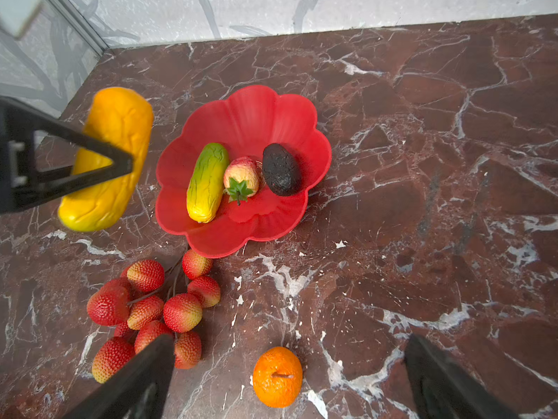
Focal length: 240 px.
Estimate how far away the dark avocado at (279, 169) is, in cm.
31.8
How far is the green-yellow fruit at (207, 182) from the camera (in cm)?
34.7
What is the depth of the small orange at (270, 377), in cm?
23.5
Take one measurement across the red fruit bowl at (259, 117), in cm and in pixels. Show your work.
True size ≈ 24.7 cm
Edge pixels: (155, 206), (324, 136)
Size in pixels = √((324 - 155)² + (206 - 136)²) = 183 px
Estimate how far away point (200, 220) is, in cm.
32.4
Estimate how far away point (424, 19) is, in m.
0.423
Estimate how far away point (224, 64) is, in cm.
50.4
